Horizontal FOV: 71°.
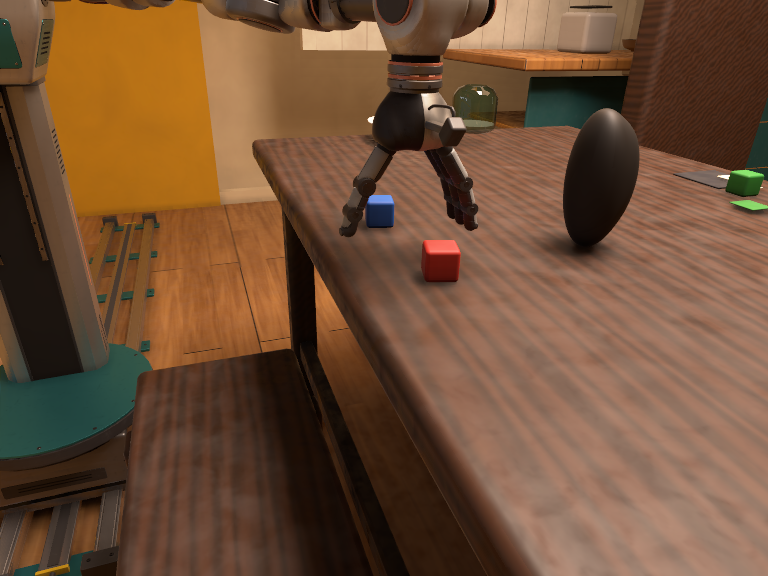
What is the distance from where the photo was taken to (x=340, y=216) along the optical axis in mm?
823

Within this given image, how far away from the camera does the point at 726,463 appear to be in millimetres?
370

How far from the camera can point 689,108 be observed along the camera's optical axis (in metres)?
1.95

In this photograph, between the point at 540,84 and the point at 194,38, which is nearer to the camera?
the point at 540,84

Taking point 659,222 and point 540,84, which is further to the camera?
point 540,84

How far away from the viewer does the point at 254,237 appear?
287.8 centimetres

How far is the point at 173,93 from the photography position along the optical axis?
3.01 m

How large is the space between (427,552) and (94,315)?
965 mm

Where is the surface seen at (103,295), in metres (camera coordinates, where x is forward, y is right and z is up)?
(2.221, -1.162, -0.031)

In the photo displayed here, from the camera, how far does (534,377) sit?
456 millimetres

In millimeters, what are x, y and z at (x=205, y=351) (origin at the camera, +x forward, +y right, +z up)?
(1884, -627, -223)

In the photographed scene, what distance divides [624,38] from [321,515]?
3387mm

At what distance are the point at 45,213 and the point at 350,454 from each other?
837 mm

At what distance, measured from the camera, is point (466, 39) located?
2.85 m

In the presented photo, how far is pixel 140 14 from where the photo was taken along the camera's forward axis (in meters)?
2.80

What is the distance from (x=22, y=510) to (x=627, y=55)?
288.0cm

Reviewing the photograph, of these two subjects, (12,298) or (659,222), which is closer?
(659,222)

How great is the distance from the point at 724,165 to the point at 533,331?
2.07 m

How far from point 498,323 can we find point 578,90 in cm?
222.2

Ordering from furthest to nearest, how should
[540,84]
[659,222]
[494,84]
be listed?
[494,84] > [540,84] > [659,222]

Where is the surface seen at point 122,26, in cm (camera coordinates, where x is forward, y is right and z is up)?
(279.6, -136.4, 136.4)

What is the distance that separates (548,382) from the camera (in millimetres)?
450

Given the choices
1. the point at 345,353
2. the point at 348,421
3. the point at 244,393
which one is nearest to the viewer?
the point at 244,393
